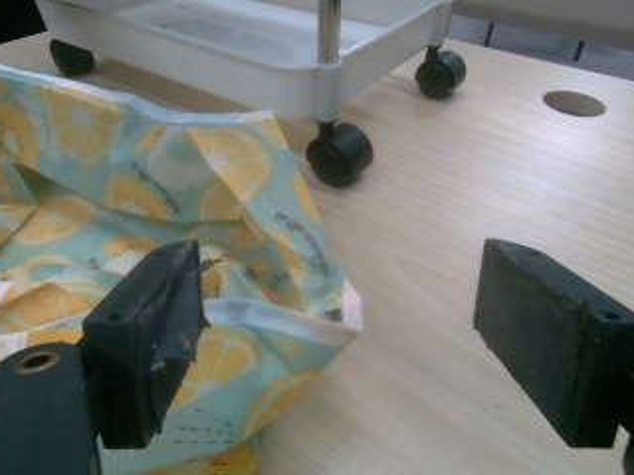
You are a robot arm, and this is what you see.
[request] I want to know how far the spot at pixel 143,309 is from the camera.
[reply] 2.8 in
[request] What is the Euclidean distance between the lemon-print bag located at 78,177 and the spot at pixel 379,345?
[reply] 7.2 in
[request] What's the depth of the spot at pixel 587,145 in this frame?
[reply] 13.3 in
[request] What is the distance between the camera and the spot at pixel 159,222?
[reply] 8.8 in
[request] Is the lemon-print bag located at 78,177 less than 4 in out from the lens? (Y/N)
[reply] N
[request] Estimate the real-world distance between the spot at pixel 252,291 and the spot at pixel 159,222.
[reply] 3.4 in
